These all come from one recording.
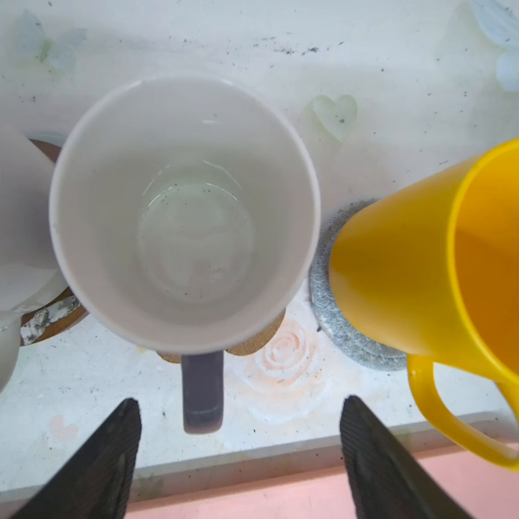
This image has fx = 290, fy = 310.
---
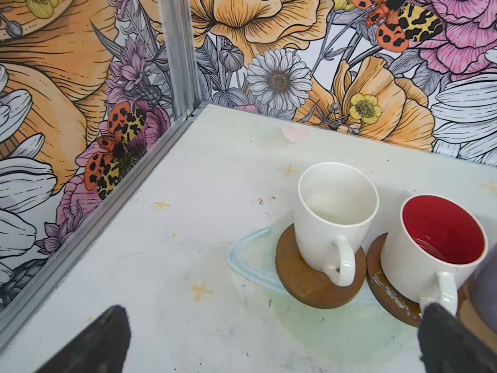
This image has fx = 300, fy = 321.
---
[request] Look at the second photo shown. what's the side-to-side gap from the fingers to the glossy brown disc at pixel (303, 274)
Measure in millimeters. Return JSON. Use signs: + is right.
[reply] {"right_mm": 35}
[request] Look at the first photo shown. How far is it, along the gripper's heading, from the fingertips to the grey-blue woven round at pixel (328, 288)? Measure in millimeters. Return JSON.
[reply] {"estimate_mm": 96}
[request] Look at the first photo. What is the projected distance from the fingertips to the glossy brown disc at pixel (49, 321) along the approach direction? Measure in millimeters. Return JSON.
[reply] {"estimate_mm": 66}
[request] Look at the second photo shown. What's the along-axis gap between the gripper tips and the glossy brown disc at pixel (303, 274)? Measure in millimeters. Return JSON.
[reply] {"estimate_mm": 188}
